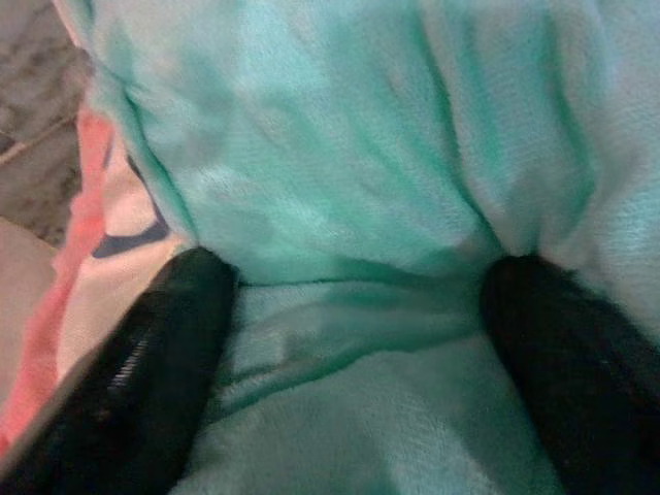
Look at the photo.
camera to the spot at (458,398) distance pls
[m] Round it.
around 0.08 m

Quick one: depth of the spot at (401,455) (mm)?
around 69 mm

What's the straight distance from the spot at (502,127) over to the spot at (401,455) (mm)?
around 58 mm

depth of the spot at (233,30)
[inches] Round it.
around 3 in

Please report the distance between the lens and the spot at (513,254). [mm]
around 89 mm

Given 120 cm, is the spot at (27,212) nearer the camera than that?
yes

